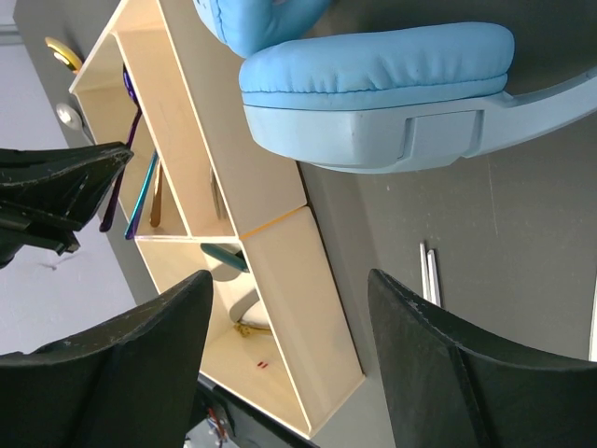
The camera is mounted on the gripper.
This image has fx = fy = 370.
the surface at (x=240, y=24) depth estimate (cm): 16.4
the surface at (x=50, y=161) depth estimate (cm): 28.9
the surface at (x=242, y=86) depth estimate (cm): 17.4
the surface at (x=218, y=399) depth estimate (cm): 65.1
the surface at (x=103, y=363) depth estimate (cm): 6.4
the surface at (x=377, y=91) depth estimate (cm): 11.5
